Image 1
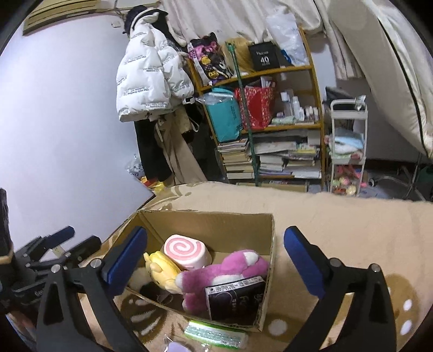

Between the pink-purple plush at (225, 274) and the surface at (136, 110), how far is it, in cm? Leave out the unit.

78.9

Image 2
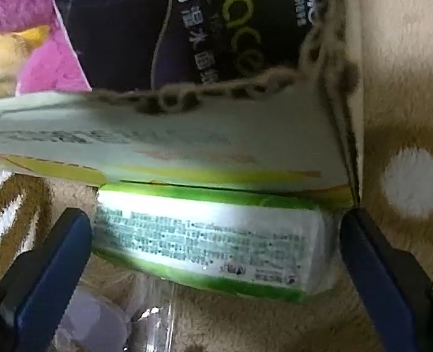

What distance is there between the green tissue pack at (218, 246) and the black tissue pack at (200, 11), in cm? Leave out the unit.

5.9

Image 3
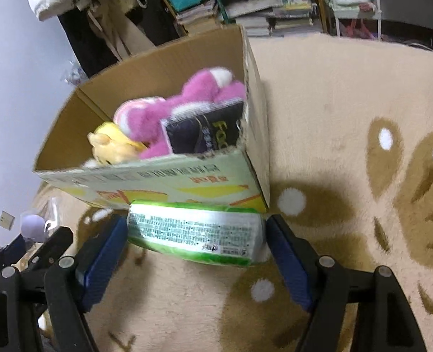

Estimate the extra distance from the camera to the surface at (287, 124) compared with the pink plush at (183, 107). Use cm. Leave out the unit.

8.3

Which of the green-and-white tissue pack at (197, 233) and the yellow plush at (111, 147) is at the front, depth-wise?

green-and-white tissue pack

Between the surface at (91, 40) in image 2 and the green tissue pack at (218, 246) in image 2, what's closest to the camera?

surface at (91, 40) in image 2

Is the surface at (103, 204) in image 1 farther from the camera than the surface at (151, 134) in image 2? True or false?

True.

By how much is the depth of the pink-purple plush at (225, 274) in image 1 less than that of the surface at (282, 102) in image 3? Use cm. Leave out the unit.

9.4

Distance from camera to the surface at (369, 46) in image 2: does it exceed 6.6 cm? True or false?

True.

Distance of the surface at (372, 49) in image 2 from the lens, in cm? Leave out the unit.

14.7

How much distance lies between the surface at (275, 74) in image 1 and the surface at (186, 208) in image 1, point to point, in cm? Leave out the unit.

94.6

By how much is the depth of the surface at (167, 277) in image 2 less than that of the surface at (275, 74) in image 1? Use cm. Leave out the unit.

73.6

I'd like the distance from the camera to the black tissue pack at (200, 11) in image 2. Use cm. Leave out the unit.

7.2

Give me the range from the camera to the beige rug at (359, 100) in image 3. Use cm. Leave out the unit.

21.9

